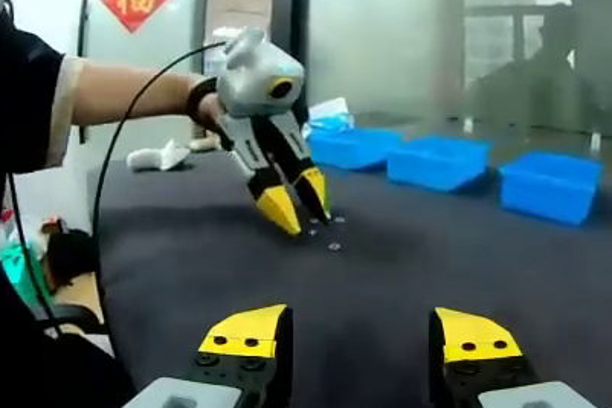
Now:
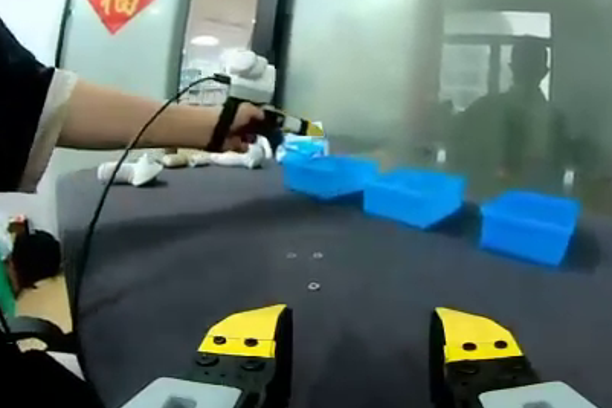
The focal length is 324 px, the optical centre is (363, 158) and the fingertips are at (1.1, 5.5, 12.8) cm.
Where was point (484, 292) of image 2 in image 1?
[504, 257]
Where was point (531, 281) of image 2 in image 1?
[553, 243]
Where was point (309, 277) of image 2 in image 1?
[330, 240]
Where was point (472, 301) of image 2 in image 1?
[491, 270]
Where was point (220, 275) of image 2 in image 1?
[242, 250]
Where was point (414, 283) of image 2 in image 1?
[434, 243]
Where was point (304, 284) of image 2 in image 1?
[325, 247]
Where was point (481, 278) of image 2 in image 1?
[503, 241]
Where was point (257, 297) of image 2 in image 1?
[275, 272]
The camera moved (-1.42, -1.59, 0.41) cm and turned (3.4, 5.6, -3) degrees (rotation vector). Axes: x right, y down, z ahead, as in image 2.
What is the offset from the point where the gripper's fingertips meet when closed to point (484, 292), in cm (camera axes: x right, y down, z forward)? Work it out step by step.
In image 1: (504, 257)
Lens distortion: large, but it has little effect on this depth
Corrected for the turn = (504, 257) rotated by (-3.4, -5.6, 3) degrees = (465, 281)
Disparity in x = 465 − 484 = -19 px
Pixels from centre = 465 − 363 = 102 px
Depth = (focal length × move right − pixels from centre × move ahead) ÷ disparity = (324 × (-1.42) − 102 × 0.41) ÷ (-19) = (-460.08 − 41.82) ÷ (-19) = -501.9 ÷ (-19) = 26.4 cm
Right of the camera ≈ 11.1 cm
Down from the camera ≈ 12.3 cm
From the fingertips = (right, down, depth) − fingertips = (11.1, 12.3, 26.4) − (1.1, 5.5, 12.8) = (10.0, 6.8, 13.6) cm
Between the fingers? no
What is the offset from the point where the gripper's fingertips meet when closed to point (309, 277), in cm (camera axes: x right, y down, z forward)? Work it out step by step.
In image 1: (330, 240)
Lens distortion: too large to triangulate
Depth by eye ≈ 28.4 cm
Right of the camera ≈ -5.0 cm
Down from the camera ≈ 11.1 cm
From the fingertips = (right, down, depth) − fingertips = (-5.0, 11.1, 28.4) − (1.1, 5.5, 12.8) = (-6.1, 5.6, 15.6) cm
Between the fingers? no
